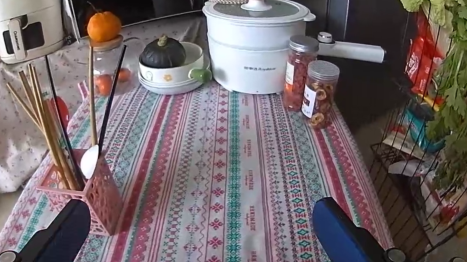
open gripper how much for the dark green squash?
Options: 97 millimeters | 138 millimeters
97 millimeters
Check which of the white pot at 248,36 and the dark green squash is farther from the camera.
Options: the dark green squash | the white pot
the dark green squash
